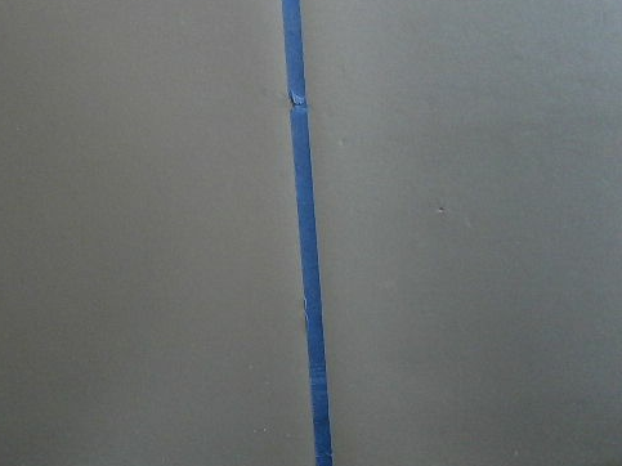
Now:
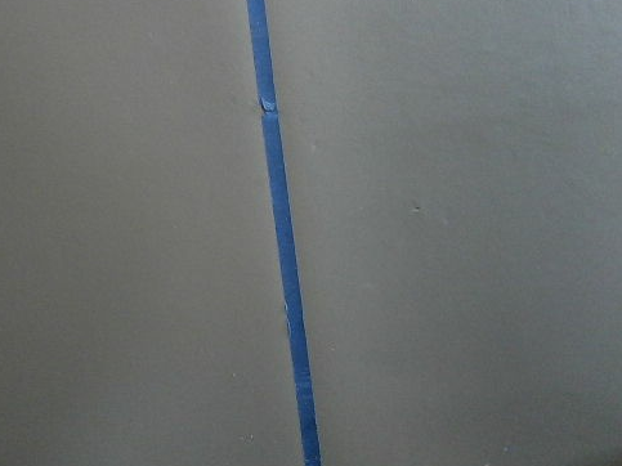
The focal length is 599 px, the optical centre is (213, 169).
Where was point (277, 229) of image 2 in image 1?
[300, 224]
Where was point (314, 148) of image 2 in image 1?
[341, 144]
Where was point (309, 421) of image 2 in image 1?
[322, 417]
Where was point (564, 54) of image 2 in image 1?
[596, 62]
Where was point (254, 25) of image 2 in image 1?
[287, 17]
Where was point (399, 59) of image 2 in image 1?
[431, 59]
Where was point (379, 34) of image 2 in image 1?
[412, 32]
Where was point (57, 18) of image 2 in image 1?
[89, 1]
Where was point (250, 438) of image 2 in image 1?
[262, 431]
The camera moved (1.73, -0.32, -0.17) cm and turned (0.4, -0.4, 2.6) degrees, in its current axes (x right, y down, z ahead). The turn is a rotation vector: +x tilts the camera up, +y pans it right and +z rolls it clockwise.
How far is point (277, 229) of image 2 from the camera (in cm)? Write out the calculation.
In image 1: (300, 224)
Lens distortion: small
Corrected for the turn = (300, 224) rotated by (-0.4, 0.4, -2.6) degrees = (307, 224)
Parallax in x = 307 - 277 = 30 px
Pixels from centre = 307 - 213 = 94 px
Depth = (focal length × move right - pixels from centre × move ahead) / parallax = (599 × 1.73 - 94 × (-0.17)) / 30 = (1036.27 - (-15.98)) / 30 = 1052.25 / 30 = 35.1 cm
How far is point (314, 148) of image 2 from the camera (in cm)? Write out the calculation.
In image 1: (341, 144)
Lens distortion: small
Corrected for the turn = (341, 144) rotated by (-0.4, 0.4, -2.6) degrees = (344, 142)
Parallax in x = 344 - 314 = 30 px
Pixels from centre = 344 - 213 = 131 px
Depth = (focal length × move right - pixels from centre × move ahead) / parallax = (599 × 1.73 - 131 × (-0.17)) / 30 = (1036.27 - (-22.27)) / 30 = 1058.54 / 30 = 35.3 cm
